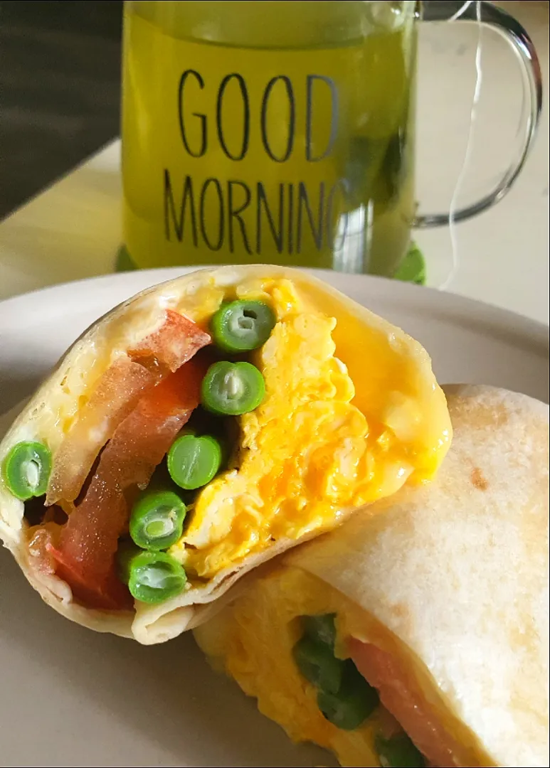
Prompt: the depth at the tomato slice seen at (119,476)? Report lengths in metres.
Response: Estimated at 0.201 metres.

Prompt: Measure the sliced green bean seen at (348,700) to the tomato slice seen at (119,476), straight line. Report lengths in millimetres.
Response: I'd say 61 millimetres.

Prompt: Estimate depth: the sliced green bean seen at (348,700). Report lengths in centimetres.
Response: It's roughly 22.1 centimetres from the lens.

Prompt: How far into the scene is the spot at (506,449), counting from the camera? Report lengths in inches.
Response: 8.9 inches, roughly.

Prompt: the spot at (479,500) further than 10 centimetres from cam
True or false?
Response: true

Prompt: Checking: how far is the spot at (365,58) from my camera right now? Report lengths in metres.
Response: Roughly 0.260 metres.

